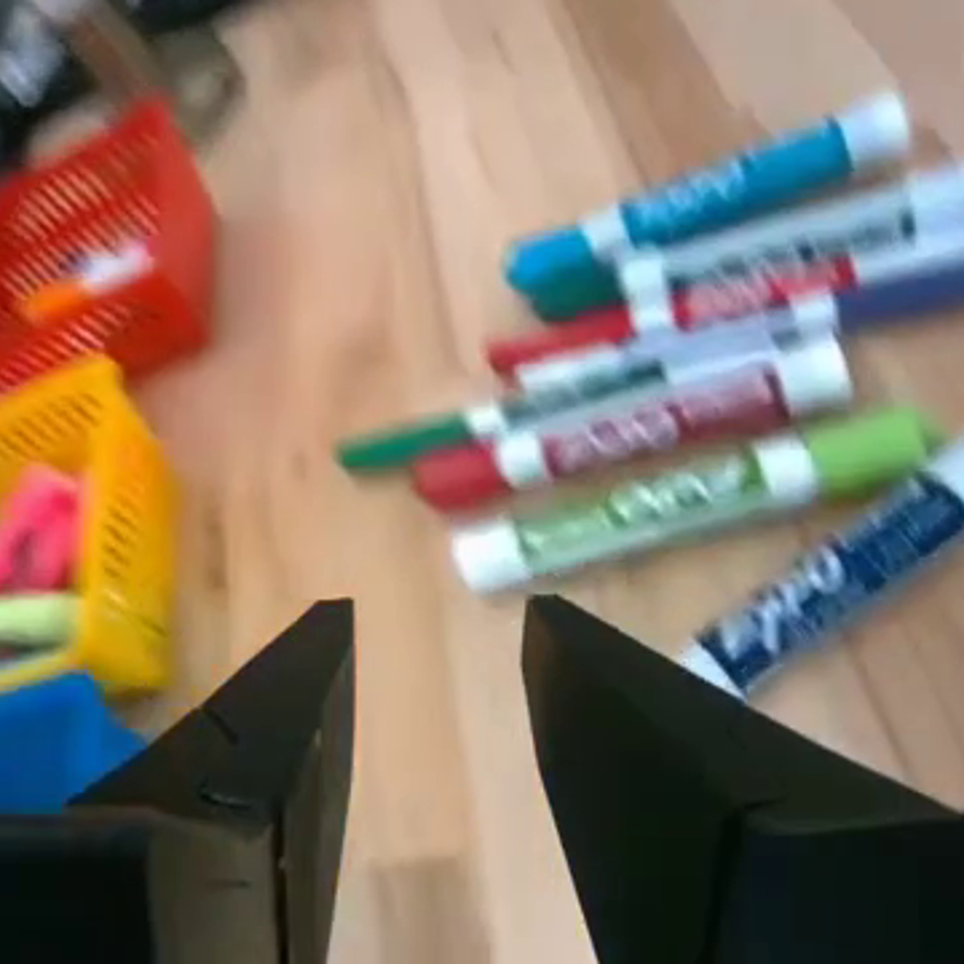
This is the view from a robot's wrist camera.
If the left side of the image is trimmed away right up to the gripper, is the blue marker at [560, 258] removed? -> No
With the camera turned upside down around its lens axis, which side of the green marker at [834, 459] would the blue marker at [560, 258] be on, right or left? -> Right
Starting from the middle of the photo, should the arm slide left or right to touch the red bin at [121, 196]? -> Left
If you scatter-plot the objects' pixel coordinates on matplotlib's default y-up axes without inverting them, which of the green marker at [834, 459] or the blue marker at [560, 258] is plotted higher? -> The green marker
